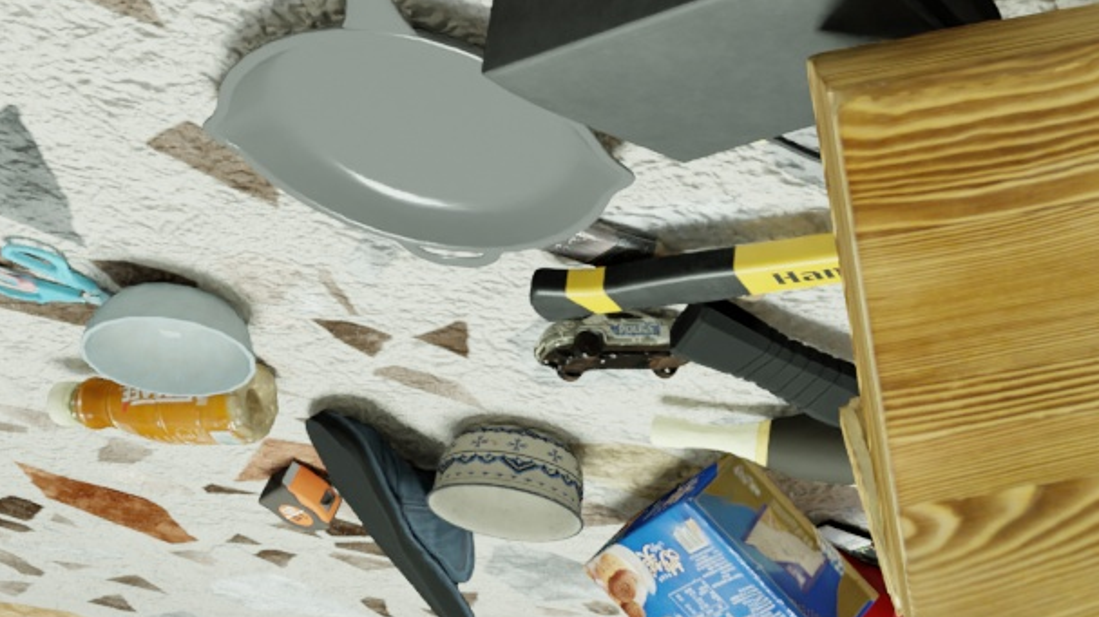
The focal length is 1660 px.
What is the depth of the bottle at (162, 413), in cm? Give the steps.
Endpoints: (47, 411), (278, 394)
Physical size ≈ 16.2 cm
Size in the image = sqrt((278 - 47)^2 + (411 - 394)^2) = 232 px
Depth = focal length * physical size / size in the image = 1660 * 16.2 / 232 = 115.9 cm
